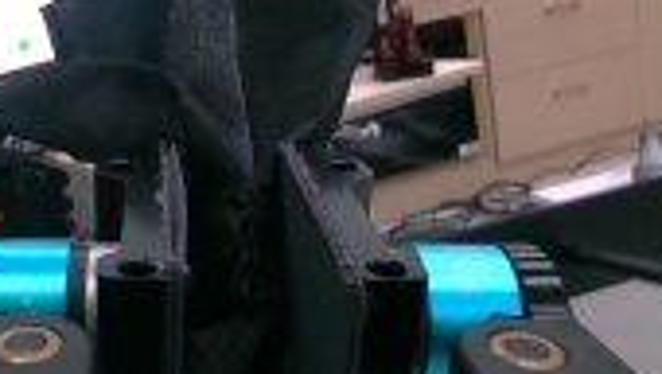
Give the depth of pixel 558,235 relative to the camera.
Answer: From the viewpoint of this photo, pixel 558,235 is 0.7 ft away.
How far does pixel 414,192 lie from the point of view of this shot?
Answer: Along the camera's viewing axis, pixel 414,192 is 9.2 ft out.
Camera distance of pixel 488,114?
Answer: Seen from the camera, pixel 488,114 lies at a depth of 9.5 ft.
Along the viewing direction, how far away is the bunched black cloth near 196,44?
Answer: In camera coordinates, the bunched black cloth near 196,44 has a depth of 0.4 ft.
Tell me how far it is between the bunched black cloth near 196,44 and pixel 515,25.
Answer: distance from the bunched black cloth near 196,44 to pixel 515,25 is roughly 9.4 ft
